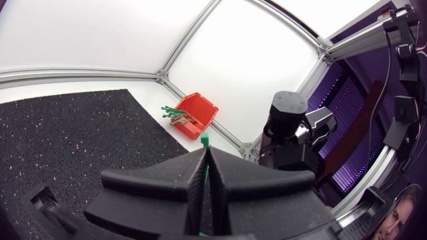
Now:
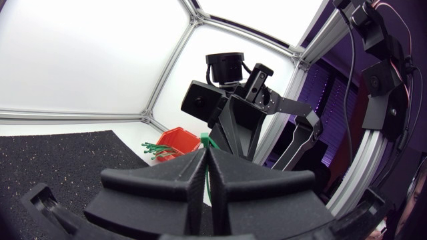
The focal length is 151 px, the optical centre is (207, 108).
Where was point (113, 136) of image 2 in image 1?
[128, 96]
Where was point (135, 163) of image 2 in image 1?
[152, 127]
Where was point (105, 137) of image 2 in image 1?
[120, 97]
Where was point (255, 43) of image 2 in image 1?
[286, 25]
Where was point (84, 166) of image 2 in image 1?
[98, 130]
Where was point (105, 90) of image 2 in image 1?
[123, 46]
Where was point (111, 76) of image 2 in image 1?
[132, 32]
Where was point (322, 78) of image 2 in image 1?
[337, 74]
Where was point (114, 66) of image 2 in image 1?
[137, 22]
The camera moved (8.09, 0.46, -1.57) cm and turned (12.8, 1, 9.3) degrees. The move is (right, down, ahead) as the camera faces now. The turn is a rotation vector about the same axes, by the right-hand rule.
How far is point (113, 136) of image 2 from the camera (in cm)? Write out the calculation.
In image 1: (128, 96)
Lens distortion: too large to triangulate
Depth ≈ 54.0 cm
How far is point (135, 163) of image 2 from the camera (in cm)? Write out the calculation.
In image 1: (152, 127)
Lens distortion: too large to triangulate
Depth ≈ 47.3 cm
